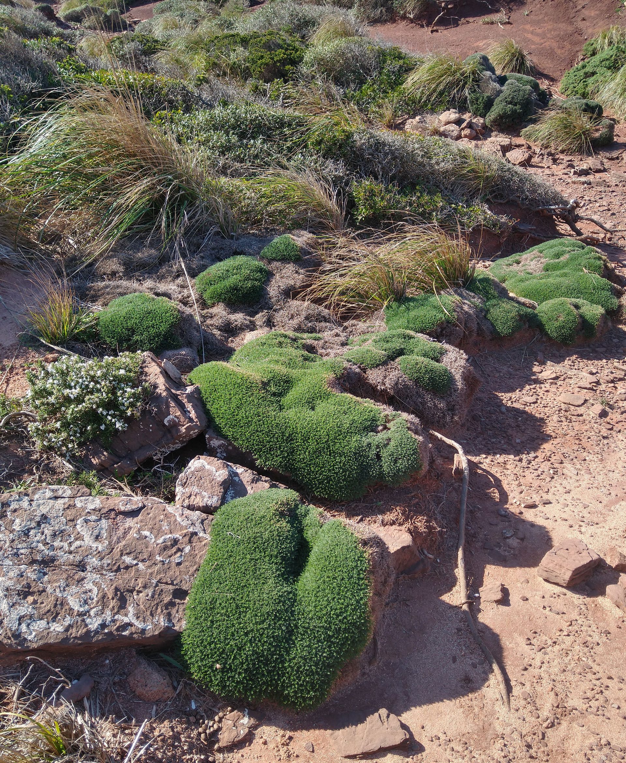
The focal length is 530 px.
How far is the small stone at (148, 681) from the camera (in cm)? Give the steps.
Edge pixels: (130, 672), (174, 694)
Physical size ≈ 22.2 cm
Apparent size = √((174 − 130)² + (694 − 672)²) = 49 px
Depth = focal length × physical size / apparent size = 530 × 22.2 / 49 = 240.1 cm
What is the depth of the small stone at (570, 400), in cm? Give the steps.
Edge pixels: (559, 396), (585, 402)
Physical size ≈ 23.1 cm
Apparent size = √((585 − 559)² + (402 − 396)²) = 27 px
Depth = focal length × physical size / apparent size = 530 × 23.1 / 27 = 453.4 cm
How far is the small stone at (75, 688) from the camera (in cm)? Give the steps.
Edge pixels: (62, 700), (92, 677)
Physical size ≈ 16.5 cm
Apparent size = √((92 − 62)² + (700 − 677)²) = 38 px
Depth = focal length × physical size / apparent size = 530 × 16.5 / 38 = 230.1 cm
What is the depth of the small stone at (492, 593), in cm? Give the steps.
Edge pixels: (479, 591), (503, 591)
Physical size ≈ 13.5 cm
Apparent size = 503 − 479 = 24 px
Depth = focal length × physical size / apparent size = 530 × 13.5 / 24 = 298.1 cm
